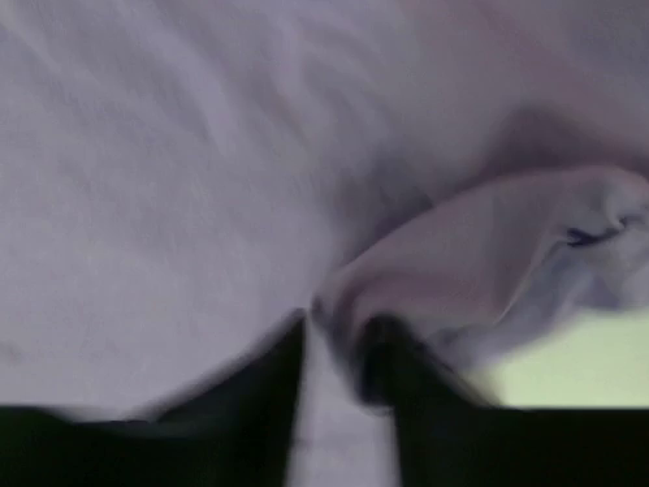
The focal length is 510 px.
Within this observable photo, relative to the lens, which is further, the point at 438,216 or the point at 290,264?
the point at 290,264

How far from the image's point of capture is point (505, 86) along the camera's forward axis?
0.138 metres

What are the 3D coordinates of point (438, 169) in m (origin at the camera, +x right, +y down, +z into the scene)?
(0.034, -0.022, 0.152)

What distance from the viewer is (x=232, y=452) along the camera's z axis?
2.65 inches

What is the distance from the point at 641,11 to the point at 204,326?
17.4 cm

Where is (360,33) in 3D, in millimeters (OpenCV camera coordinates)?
(10, -56, 137)

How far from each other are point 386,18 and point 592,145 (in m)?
0.068

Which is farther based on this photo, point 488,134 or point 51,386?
point 51,386

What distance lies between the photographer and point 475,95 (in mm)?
140

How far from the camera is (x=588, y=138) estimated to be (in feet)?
0.461

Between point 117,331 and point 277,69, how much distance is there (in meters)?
0.126

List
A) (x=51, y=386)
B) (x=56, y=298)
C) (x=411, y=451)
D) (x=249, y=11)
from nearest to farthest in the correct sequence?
(x=411, y=451)
(x=249, y=11)
(x=56, y=298)
(x=51, y=386)

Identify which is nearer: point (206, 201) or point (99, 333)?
point (206, 201)

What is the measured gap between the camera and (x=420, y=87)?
5.58 inches

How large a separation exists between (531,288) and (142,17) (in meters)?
0.137

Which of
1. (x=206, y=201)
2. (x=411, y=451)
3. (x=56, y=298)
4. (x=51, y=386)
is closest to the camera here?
(x=411, y=451)

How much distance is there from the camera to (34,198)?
0.590ft

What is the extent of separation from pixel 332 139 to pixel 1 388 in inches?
7.62

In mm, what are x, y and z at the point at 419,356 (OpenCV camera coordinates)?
(20, 23, 105)

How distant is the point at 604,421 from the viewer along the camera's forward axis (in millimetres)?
32

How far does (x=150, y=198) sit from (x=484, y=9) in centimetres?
11.7

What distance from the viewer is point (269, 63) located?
14.2 centimetres

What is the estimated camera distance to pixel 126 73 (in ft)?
0.486
